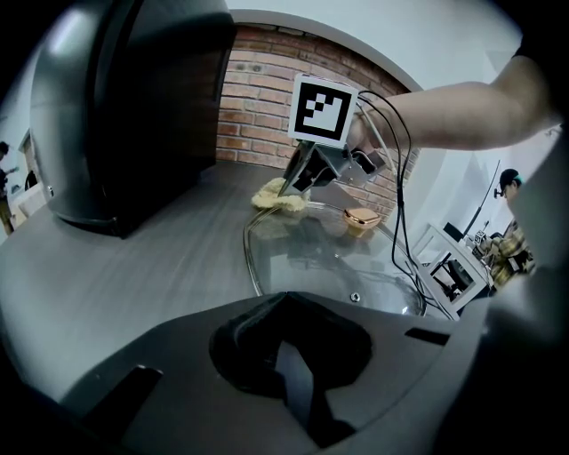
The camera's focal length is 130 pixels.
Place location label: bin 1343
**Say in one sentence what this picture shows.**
A wide-angle gripper camera view shows a grey tabletop with a clear glass lid, a pale yellow cloth-like item and a second hand-held gripper carrying a black and white square marker.

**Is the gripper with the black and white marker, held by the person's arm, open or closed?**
It looks closed or nearly closed.

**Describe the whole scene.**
A person's bare arm reaches in from the right, holding a gripper with a square black and white marker and dark cables over a grey table. Its tip is by a pale yellow, soft-looking item next to a transparent glass lid, with a large dark glossy object on the left. Behind the table are a brick-patterned wall and white walls, and other people can be seen at the far sides.

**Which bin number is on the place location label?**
1343

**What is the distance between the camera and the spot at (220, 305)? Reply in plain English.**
Its depth is about 4.1 in.

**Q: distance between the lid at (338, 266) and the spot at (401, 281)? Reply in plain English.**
About 4.7 in.

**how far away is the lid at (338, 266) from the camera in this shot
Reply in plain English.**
Depth: 6.9 in.

